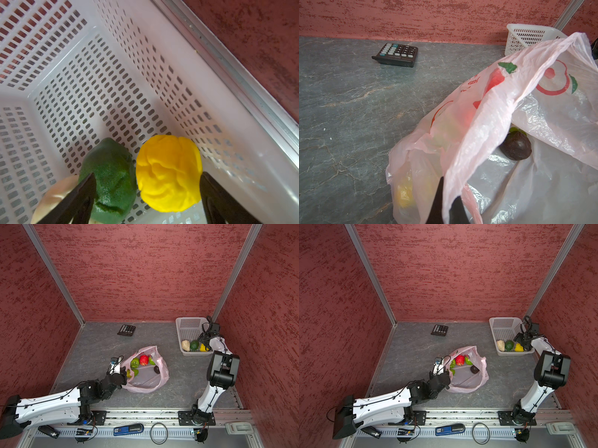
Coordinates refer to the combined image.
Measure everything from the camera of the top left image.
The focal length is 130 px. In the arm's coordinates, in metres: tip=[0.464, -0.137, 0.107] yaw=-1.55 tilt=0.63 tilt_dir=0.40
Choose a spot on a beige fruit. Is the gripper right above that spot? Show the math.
Beige fruit: at (52, 195)
Going straight down, the gripper lands at: (146, 177)
Gap right in the picture ≈ -0.117 m
Gap up in the picture ≈ -0.037 m
Picture right, in the arm's axes = (cos(yaw), sin(yaw)) = (cos(-1.55), sin(-1.55)) = (0.021, -1.000)
Picture up, in the arm's axes = (-sin(yaw), cos(yaw)) = (1.000, 0.021)
Move = gap right × picture right + gap up × picture up = -0.117 × (0.021, -1.000) + (-0.037) × (1.000, 0.021) = (-0.039, 0.116) m
Goal = tip + move = (0.464, -0.137) + (-0.039, 0.116) = (0.425, -0.021) m
Length of the move = √((-0.039)² + 0.116²) = 0.122 m
Lined up (within 0.02 m)? 0.122 ≥ 0.02, so no
